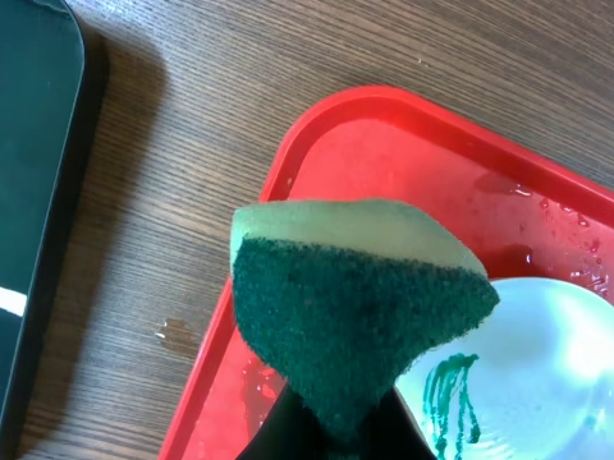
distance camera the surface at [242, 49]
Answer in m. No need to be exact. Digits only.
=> 0.19
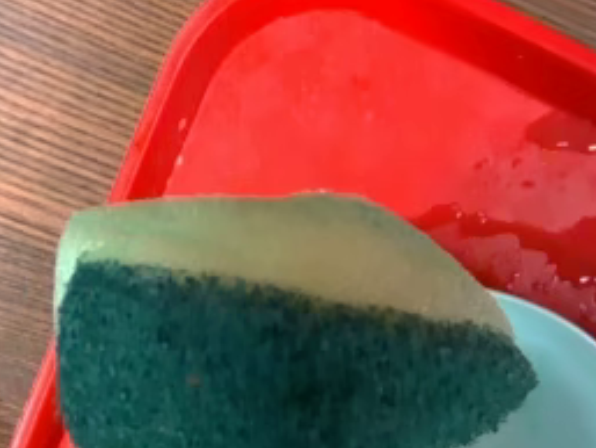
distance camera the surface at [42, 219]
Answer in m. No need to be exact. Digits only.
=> 0.20
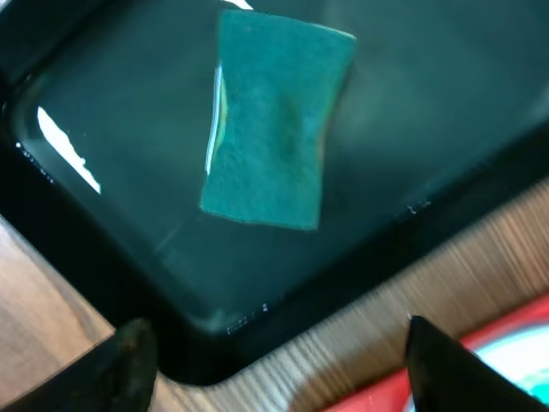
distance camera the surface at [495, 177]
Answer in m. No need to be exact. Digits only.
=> 0.18
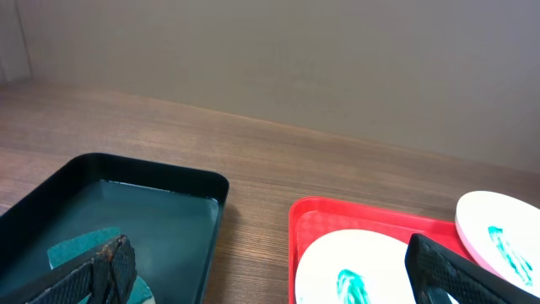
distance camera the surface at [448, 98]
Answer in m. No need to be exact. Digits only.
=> 0.57
